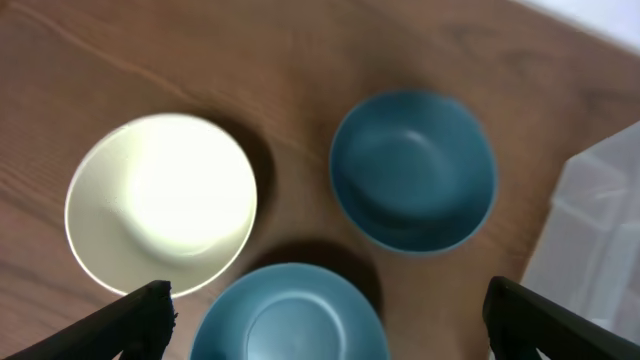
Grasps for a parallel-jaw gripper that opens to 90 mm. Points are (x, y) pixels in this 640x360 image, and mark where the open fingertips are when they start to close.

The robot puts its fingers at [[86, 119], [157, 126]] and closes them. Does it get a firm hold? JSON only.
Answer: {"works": false, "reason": "finger_hits_object"}

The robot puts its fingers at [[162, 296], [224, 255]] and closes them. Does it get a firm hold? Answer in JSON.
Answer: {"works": false, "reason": "finger_hits_object"}

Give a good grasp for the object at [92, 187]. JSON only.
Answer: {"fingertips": [[66, 195], [141, 201]]}

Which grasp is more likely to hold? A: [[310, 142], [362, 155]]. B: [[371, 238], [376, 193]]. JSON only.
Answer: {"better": "A", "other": "too_narrow"}

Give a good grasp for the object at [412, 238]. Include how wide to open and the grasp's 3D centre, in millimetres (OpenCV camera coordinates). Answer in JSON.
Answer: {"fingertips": [[397, 274], [399, 219]], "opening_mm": 58, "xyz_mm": [80, 69, 340]}

